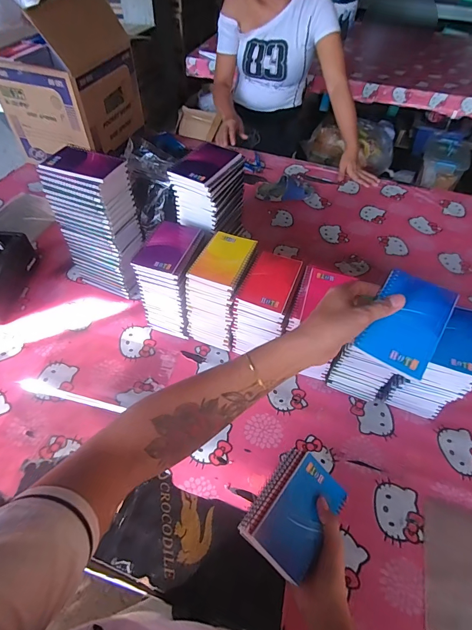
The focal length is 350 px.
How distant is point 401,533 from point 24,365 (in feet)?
2.389

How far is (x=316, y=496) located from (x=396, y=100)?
6.875ft

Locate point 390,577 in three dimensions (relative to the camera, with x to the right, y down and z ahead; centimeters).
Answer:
(22.1, 37.5, 50.0)

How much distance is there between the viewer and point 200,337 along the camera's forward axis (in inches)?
28.63

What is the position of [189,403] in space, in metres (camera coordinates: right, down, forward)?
(-0.047, 0.089, 0.351)

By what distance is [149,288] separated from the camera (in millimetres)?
668

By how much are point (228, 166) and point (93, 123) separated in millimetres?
627

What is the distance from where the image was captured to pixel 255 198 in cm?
105.9

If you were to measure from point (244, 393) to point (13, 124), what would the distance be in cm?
124.3

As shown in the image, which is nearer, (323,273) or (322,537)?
(322,537)

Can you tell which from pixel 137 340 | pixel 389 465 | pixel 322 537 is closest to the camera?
pixel 322 537

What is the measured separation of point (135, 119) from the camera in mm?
1211

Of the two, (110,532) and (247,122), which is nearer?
(110,532)

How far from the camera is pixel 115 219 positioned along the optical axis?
672 mm

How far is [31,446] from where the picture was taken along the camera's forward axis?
23.64 inches

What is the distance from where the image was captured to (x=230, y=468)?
584 millimetres

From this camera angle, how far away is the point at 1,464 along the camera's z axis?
0.583m

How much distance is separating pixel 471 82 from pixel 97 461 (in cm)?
253.2

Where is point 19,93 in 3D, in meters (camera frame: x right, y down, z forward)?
(-0.632, -0.646, 1.019)

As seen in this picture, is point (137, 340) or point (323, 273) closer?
point (323, 273)

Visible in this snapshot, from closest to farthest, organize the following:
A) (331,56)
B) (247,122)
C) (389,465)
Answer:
(389,465) → (331,56) → (247,122)

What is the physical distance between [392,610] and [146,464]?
0.423m

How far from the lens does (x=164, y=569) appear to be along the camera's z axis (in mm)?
497
